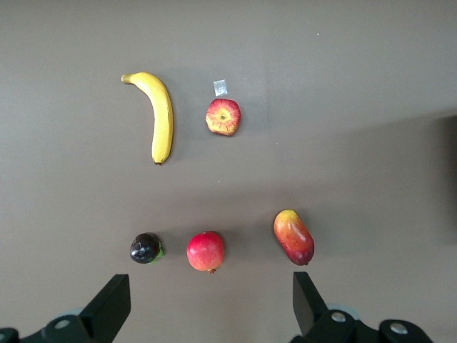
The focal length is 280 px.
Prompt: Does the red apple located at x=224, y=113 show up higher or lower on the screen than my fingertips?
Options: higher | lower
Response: higher

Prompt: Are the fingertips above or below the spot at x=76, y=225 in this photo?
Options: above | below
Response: below

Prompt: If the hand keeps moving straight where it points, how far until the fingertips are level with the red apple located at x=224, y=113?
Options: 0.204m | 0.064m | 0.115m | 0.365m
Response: 0.365m

